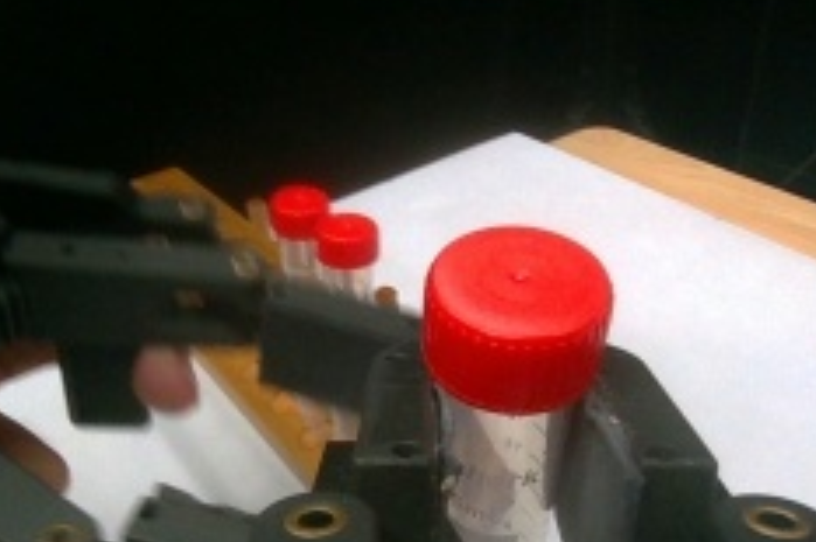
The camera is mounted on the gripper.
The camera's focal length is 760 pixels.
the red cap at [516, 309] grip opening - 0.016 m
